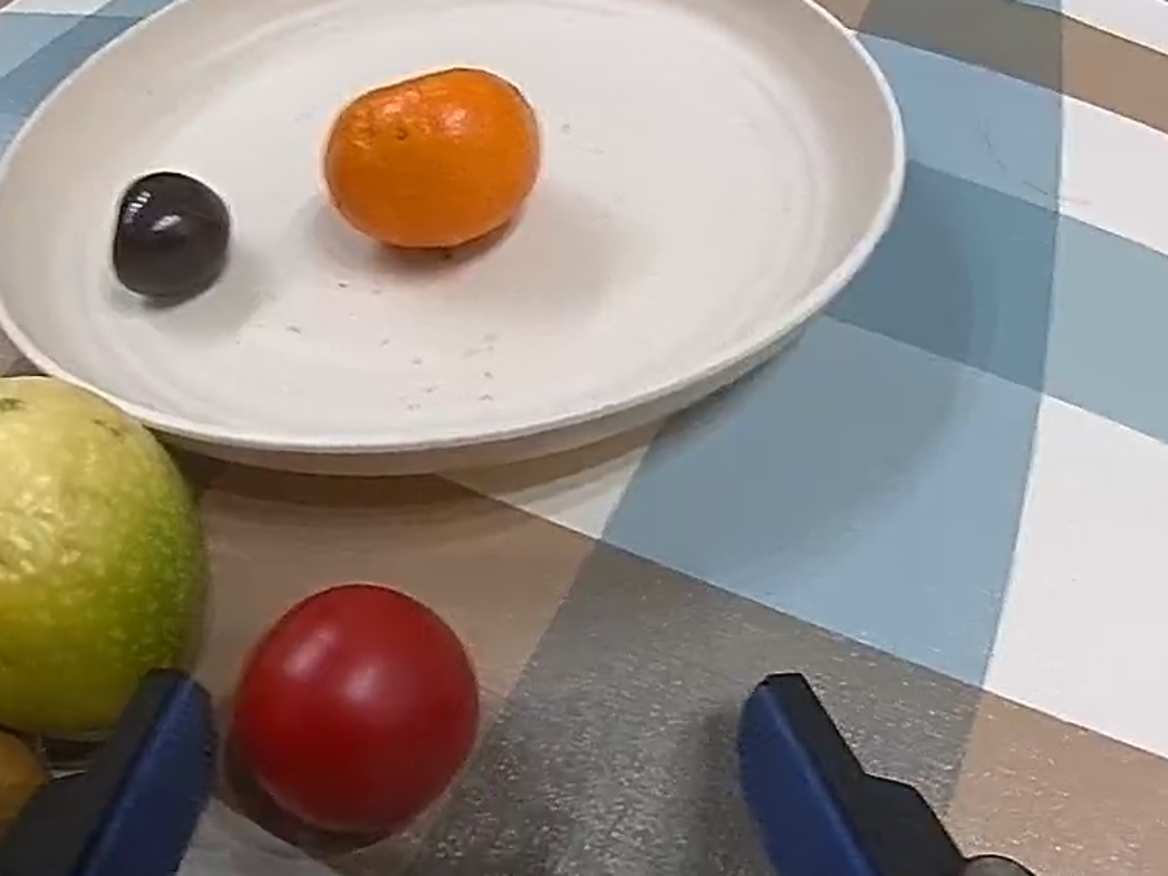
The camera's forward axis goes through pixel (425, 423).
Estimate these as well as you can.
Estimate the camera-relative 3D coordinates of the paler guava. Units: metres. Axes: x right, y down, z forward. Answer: (-0.053, 0.011, 0.105)
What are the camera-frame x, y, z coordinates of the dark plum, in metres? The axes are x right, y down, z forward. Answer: (-0.060, -0.044, 0.177)
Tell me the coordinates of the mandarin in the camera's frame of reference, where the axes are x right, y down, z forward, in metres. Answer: (-0.008, -0.053, 0.163)
